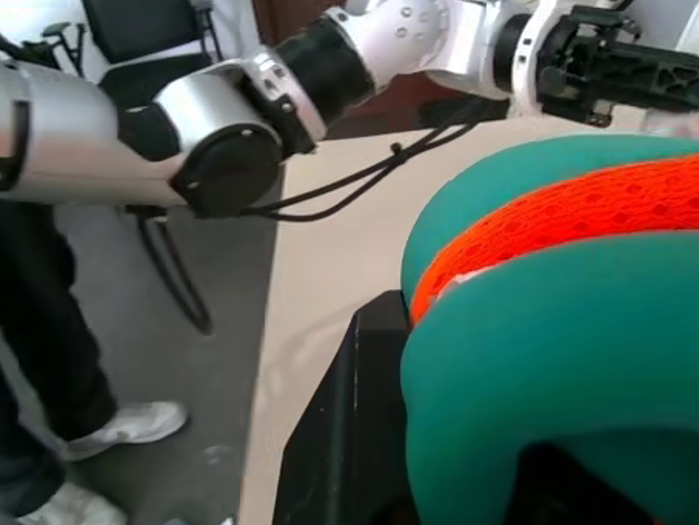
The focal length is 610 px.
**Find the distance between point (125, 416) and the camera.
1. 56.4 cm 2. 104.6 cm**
2

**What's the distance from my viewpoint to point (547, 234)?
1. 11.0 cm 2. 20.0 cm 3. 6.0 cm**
3

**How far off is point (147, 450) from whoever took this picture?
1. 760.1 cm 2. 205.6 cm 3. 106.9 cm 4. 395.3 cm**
3

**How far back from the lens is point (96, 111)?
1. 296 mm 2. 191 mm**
1

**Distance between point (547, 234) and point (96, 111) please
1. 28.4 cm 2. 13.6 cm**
1

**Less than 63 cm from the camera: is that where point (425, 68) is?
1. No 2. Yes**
2

